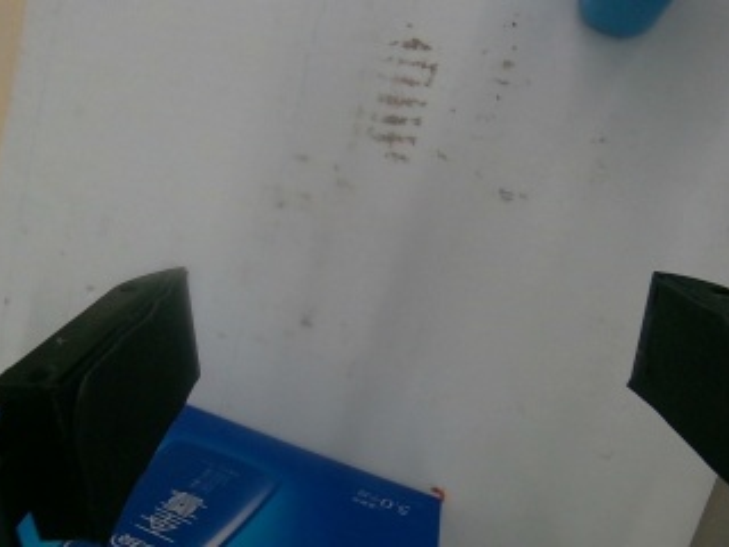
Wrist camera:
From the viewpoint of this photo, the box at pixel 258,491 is 260 mm away.
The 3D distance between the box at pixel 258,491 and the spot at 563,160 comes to 248 mm.
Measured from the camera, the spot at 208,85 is 315 mm away.
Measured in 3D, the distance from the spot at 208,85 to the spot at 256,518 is 255 mm.
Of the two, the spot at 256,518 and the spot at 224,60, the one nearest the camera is the spot at 256,518.
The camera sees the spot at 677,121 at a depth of 271 mm.
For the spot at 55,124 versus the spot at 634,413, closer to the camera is the spot at 634,413.
